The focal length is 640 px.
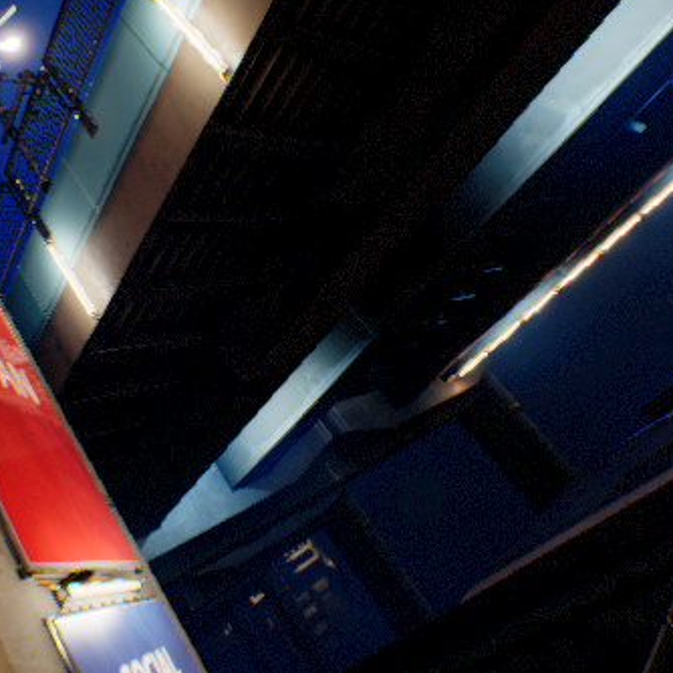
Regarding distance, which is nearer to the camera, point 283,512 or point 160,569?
point 160,569

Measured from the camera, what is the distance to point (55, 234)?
11377 millimetres

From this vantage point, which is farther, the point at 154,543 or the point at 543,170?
the point at 154,543

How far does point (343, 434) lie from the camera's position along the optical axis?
2890cm

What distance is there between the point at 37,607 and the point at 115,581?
1.80 meters

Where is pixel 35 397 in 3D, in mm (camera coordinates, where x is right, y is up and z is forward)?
(-3302, -668, 6690)

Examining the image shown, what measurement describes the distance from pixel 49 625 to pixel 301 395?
16.4 m

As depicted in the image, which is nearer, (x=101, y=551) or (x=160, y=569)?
(x=101, y=551)

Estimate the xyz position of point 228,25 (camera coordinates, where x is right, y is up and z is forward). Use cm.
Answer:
(-145, 414, 821)

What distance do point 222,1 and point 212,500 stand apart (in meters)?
17.6

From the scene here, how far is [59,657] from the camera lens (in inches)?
159

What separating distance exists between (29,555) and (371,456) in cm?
2735

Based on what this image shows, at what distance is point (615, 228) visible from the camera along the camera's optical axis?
30226 millimetres

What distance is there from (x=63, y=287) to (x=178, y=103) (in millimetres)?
4562

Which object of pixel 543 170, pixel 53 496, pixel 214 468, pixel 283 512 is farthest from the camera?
pixel 283 512

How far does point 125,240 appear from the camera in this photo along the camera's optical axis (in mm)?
10245

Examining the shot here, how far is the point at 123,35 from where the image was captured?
9355mm

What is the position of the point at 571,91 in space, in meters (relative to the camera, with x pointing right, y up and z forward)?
(4.95, 5.32, 14.46)

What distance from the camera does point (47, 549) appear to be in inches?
184

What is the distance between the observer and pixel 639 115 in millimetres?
23585

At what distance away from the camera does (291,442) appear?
23045 mm

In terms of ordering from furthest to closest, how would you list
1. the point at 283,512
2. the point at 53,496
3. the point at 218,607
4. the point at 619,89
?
1. the point at 218,607
2. the point at 283,512
3. the point at 619,89
4. the point at 53,496

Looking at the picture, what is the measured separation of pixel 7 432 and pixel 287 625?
63.9 metres
